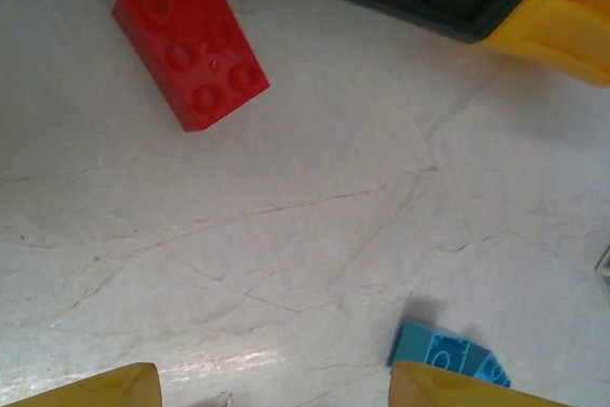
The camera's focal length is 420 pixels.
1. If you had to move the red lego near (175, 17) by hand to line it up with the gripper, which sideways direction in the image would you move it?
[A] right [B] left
[A] right
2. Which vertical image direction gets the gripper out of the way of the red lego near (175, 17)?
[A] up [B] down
[B] down
